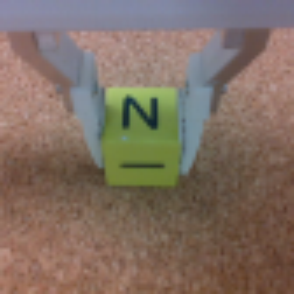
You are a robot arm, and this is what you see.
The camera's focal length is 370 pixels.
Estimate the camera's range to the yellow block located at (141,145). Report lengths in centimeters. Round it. Depth: 17 cm.
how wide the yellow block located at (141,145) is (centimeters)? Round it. Maybe 3 cm.
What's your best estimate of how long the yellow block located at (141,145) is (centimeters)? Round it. I'd put the yellow block located at (141,145) at 5 cm.
